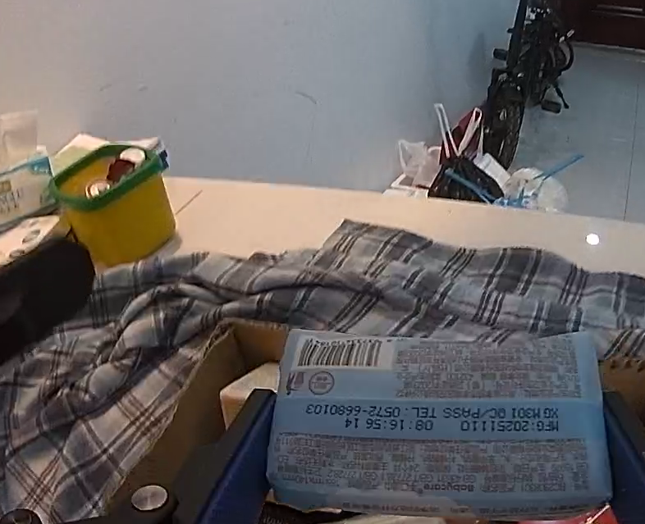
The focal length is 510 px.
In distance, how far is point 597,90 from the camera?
2.583 metres

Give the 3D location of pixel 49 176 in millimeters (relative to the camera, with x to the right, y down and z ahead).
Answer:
(-321, -95, 519)

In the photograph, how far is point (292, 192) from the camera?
55.0 centimetres

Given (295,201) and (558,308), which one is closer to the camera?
(558,308)

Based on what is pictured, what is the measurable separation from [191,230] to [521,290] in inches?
13.55

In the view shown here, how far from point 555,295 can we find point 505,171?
62.05 inches

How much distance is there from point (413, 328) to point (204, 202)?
32.7 centimetres

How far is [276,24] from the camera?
3.625 ft

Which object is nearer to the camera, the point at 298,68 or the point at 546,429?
the point at 546,429

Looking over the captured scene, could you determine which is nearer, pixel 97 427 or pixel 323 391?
pixel 323 391

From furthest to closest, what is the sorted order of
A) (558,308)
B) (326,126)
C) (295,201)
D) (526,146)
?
(526,146) > (326,126) > (295,201) > (558,308)

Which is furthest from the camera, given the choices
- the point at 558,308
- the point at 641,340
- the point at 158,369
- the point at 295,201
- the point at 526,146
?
the point at 526,146

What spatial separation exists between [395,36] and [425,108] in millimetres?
374

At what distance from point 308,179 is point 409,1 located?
806mm

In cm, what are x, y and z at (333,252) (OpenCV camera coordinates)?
(0.9, -0.8, 43.6)

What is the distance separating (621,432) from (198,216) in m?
0.517

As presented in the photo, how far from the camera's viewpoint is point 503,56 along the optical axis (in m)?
2.200

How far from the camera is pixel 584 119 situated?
2.282m

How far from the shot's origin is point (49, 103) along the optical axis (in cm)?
70.0

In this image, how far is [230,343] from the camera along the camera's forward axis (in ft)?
0.801

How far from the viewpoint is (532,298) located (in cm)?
33.6

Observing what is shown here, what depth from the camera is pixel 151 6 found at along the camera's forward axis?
0.811m

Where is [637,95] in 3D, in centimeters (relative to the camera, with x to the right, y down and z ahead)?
(182.1, -101.9, 245.4)
